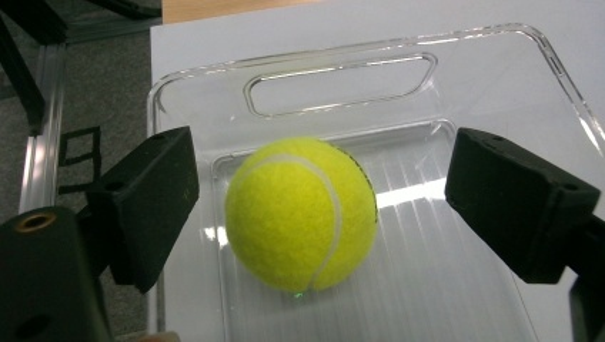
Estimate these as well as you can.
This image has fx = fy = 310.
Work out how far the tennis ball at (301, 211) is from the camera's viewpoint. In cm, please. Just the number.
10.9
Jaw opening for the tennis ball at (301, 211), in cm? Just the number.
5.8
